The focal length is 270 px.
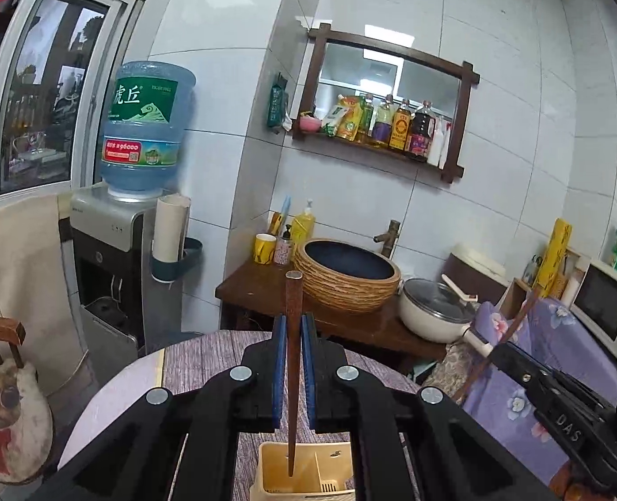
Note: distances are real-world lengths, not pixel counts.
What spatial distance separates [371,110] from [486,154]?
0.572m

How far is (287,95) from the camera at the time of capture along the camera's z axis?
2.877 feet

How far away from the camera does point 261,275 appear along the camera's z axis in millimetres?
1008

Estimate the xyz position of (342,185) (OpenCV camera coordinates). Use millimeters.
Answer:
(147, -280, 1140)

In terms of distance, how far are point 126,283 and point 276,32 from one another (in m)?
0.915

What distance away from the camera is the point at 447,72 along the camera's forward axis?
0.888 metres

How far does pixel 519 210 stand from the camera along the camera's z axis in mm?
1014

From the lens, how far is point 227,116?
739mm

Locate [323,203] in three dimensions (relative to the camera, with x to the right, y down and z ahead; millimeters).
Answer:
(67, -203, 1175)

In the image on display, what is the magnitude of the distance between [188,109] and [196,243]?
1.424 ft

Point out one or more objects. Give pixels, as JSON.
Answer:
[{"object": "dark wooden chopstick", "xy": [293, 353]}]

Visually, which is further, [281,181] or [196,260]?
[281,181]

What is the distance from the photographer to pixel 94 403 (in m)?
0.313

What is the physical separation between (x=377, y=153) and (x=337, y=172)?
192 mm

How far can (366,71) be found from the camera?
3.208 feet

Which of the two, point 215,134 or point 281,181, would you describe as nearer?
point 215,134

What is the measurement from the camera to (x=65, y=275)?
646mm

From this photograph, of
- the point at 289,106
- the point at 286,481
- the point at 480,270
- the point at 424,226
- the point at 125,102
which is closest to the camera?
the point at 286,481
